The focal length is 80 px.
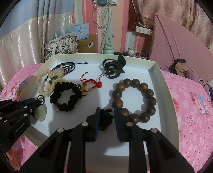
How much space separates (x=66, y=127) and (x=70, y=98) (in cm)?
5.4

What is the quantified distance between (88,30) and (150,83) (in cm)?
77.9

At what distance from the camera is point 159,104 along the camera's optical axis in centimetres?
14.5

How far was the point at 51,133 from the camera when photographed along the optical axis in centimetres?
10.6

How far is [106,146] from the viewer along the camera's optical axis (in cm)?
10.1

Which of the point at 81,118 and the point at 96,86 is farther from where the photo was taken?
the point at 96,86

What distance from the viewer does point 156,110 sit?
5.48 inches

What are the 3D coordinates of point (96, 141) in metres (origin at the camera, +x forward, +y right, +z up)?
(0.106, -0.015, -0.084)

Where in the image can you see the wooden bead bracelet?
[134,98]

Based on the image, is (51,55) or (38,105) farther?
(51,55)

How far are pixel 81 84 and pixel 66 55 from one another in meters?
0.118

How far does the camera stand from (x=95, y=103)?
15.0 cm

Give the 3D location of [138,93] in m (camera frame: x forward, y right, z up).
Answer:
(0.165, 0.067, -0.013)

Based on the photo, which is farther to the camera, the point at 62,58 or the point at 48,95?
the point at 62,58

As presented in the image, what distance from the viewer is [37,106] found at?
124mm

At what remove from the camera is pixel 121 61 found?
0.175 metres

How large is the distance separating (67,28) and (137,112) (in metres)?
0.974

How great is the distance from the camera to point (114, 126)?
0.401ft
